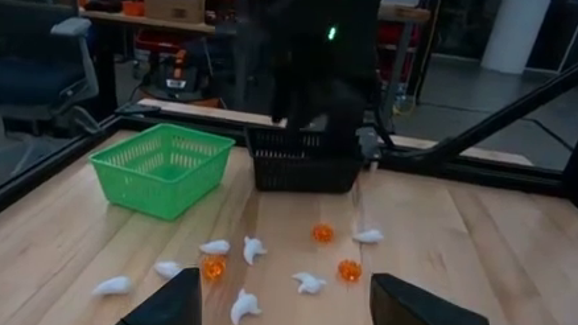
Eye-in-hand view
Prompt: By how much, and which way, is the orange trinket @ x=349, y=266 off to the side of the gripper?
A) left: 6.8 cm
B) right: 6.8 cm
Response: B

Prompt: What is the projected distance from the fingertips to the green bin @ x=145, y=177 along the approach direction?
A) 33.8 cm
B) 17.6 cm
Response: A

Prompt: For the next grasp on the green bin @ x=145, y=177, shift left or shift right?
A) right
B) left
Response: B

Prompt: What's the distance from my viewpoint to the orange trinket @ x=349, y=266?
A) 183.0 cm
B) 43.3 cm
C) 113.2 cm
D) 70.0 cm
Response: B

